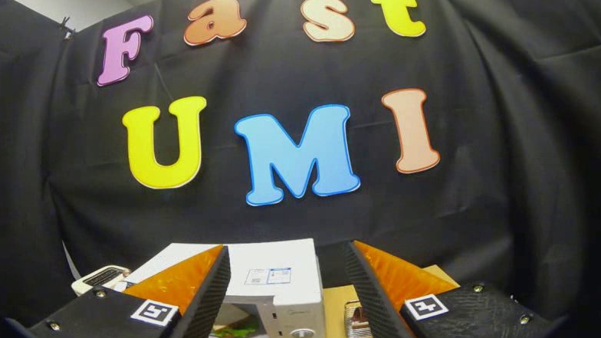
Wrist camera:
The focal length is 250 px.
The spot at pixel (221, 140) appears at a camera distance of 28 inches.
The spot at pixel (379, 26) appears at a camera distance of 28 inches.
The spot at pixel (86, 83) appears at a camera distance of 23 inches.
The spot at pixel (405, 198) appears at a camera distance of 30 inches.
The spot at pixel (207, 22) appears at a camera distance of 25 inches.
The spot at pixel (425, 43) appears at a camera distance of 28 inches.
